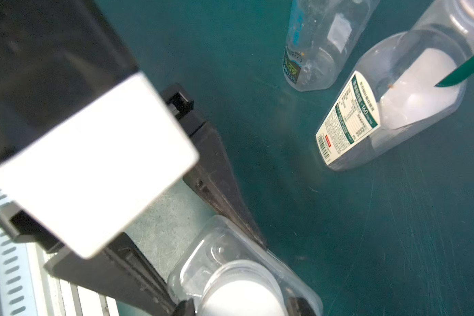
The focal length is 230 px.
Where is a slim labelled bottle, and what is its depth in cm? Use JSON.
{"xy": [405, 86], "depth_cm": 14.4}
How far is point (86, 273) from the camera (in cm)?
9.9
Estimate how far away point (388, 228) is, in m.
0.262
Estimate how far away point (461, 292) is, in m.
0.246
